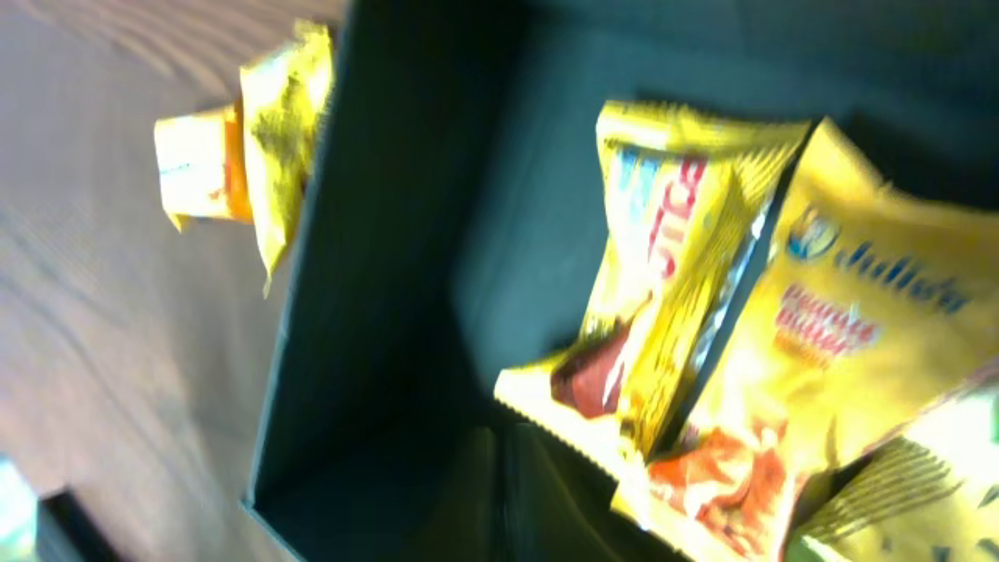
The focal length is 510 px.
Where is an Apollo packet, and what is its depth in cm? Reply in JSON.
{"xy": [692, 164], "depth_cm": 13.0}
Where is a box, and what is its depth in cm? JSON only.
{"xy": [453, 236], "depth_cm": 19.2}
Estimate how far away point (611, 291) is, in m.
0.15
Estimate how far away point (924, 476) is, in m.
0.12
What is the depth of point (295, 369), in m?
0.15
